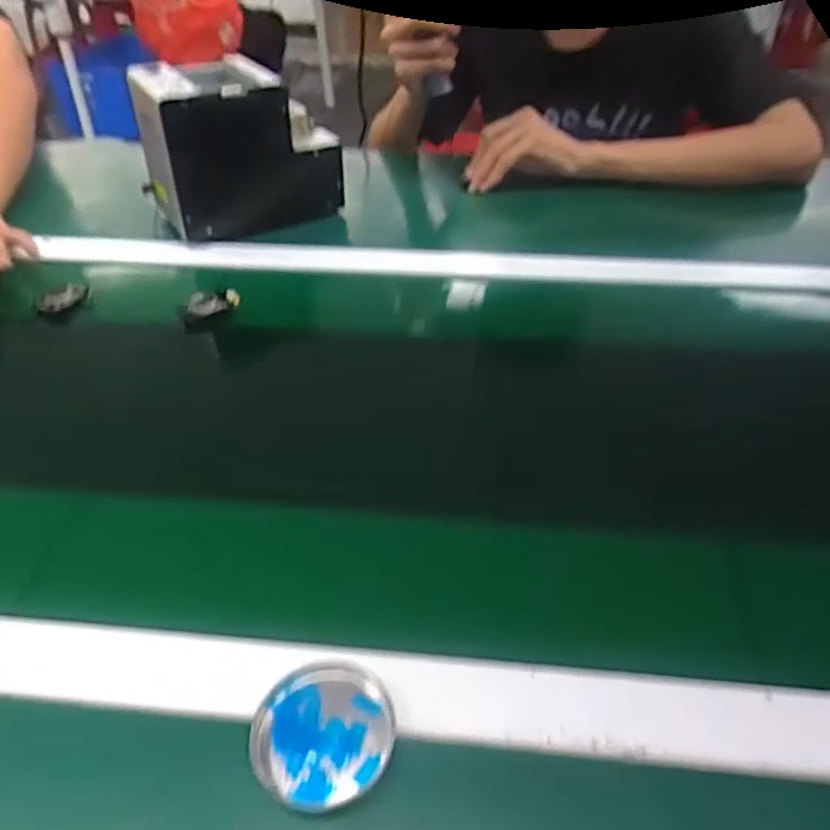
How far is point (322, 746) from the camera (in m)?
0.320
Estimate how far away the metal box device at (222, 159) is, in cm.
74.7
